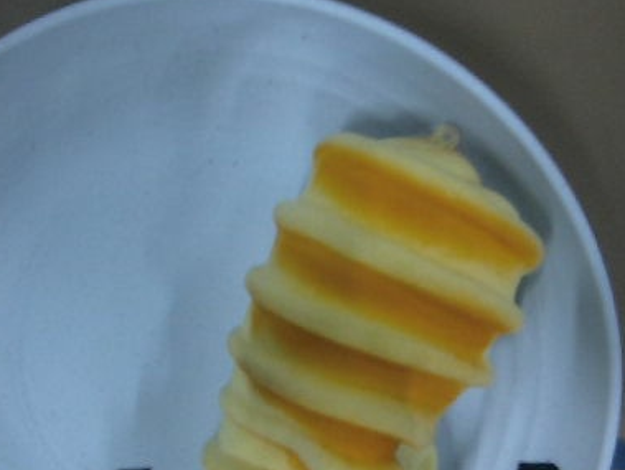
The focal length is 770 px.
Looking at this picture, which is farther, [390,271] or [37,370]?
[37,370]

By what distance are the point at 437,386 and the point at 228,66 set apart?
0.107m

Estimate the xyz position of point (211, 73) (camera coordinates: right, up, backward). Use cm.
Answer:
(-2.9, 4.7, -22.3)

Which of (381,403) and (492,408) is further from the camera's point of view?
(492,408)

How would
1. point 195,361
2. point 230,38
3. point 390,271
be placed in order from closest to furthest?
point 390,271
point 230,38
point 195,361

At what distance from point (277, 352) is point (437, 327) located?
0.138 feet

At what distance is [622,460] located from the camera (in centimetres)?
24.2

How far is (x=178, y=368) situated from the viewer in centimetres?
24.3

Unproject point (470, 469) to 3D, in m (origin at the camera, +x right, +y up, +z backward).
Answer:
(0.049, -0.073, -0.244)

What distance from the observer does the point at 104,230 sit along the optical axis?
0.764 feet

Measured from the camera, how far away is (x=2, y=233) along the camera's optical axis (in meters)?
0.233

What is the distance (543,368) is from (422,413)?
53 mm

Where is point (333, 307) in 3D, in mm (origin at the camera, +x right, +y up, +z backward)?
(5, -19, -198)

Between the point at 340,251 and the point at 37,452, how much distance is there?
129 millimetres

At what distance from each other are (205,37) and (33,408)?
130mm

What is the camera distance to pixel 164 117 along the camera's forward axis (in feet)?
0.739

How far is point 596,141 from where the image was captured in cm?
22.5

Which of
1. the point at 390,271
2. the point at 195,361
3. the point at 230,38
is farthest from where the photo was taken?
the point at 195,361

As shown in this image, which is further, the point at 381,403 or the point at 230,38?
the point at 230,38

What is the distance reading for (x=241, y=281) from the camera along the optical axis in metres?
0.236

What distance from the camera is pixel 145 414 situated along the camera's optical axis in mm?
246

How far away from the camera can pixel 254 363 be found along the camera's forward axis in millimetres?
201

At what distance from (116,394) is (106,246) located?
0.049 meters
